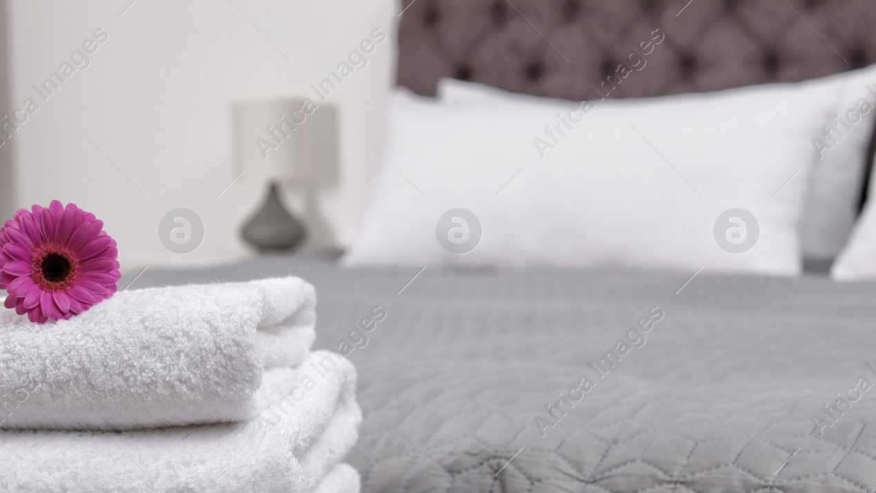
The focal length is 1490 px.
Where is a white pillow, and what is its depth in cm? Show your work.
Position in the image: (598, 180)
Endpoints: (372, 194), (812, 170)
Span in the image = √((812 - 372)² + (194 - 170)²) = 441 px
True span ≈ 68.2 cm
Depth = focal length × true span / span in the image = 1490 × 68.2 / 441 = 230.4 cm
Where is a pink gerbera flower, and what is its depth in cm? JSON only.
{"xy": [54, 261], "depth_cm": 129.9}
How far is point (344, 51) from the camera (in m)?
2.966
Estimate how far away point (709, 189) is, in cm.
221.6
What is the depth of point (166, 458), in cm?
128.2
